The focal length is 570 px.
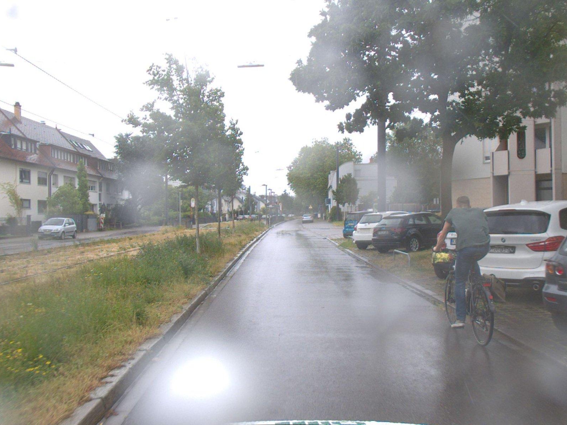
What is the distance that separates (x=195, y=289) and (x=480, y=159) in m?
28.2

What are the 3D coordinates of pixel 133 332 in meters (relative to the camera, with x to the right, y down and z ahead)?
(-1.67, 1.27, 6.39)

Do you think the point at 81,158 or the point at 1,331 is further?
the point at 81,158

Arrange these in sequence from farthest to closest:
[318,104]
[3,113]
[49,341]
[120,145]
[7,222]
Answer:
[120,145] → [3,113] → [7,222] → [318,104] → [49,341]

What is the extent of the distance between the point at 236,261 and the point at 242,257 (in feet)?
7.36

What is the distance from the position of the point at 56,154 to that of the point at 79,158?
695cm

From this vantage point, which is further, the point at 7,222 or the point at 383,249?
the point at 7,222

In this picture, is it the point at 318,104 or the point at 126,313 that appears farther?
the point at 318,104

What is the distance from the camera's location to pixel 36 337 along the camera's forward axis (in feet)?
17.8

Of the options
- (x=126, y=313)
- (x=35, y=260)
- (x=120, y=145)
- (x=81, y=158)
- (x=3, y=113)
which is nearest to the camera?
(x=126, y=313)

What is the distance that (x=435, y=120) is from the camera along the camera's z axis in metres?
16.1

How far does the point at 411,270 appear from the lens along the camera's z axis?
14.9 metres

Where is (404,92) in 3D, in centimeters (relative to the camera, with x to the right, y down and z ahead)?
(336, -318, 1591)

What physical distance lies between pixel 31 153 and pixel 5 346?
186ft

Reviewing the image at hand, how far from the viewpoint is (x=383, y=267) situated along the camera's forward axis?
16470mm

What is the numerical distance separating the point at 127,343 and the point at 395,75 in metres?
12.5

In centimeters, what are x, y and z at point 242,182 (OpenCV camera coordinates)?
(-222, -155, 3075)

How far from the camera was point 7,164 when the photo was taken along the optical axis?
51.0 metres

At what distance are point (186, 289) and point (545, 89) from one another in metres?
14.2

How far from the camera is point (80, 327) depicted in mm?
6770

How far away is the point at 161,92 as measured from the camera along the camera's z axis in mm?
17076

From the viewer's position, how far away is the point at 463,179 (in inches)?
1414

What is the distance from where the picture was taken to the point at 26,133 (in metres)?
61.5
